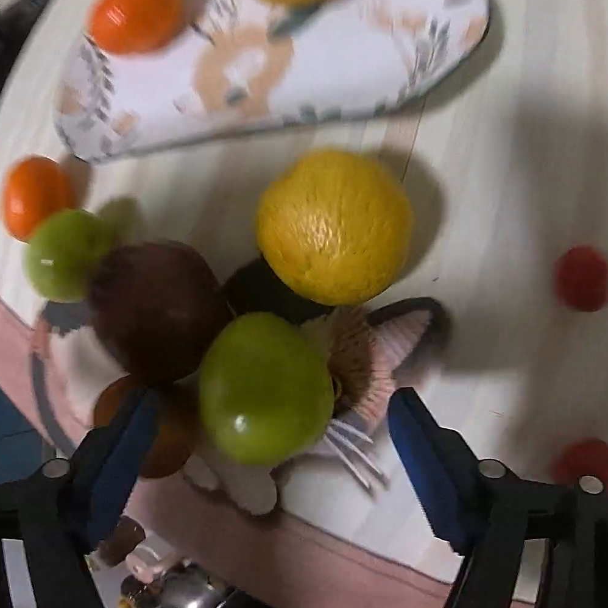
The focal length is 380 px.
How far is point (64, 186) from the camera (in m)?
0.227
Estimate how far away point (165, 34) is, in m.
0.189
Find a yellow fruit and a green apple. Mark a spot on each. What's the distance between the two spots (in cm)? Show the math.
Yellow fruit: pixel (336, 227), depth ≈ 11.6 cm
Green apple: pixel (266, 388), depth ≈ 12.8 cm
Gap in the image plane ≈ 5.8 cm
Depth gap = 12.8 - 11.6 = 1.2 cm
Straight-line distance = √(gap in the image plane² + depth gap²) = √(5.8² + 1.2²) = 5.9 cm
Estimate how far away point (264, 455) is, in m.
0.133
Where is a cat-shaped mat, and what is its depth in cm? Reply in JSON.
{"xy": [367, 373], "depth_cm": 16.1}
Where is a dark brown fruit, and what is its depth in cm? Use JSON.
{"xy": [159, 312], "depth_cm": 14.2}
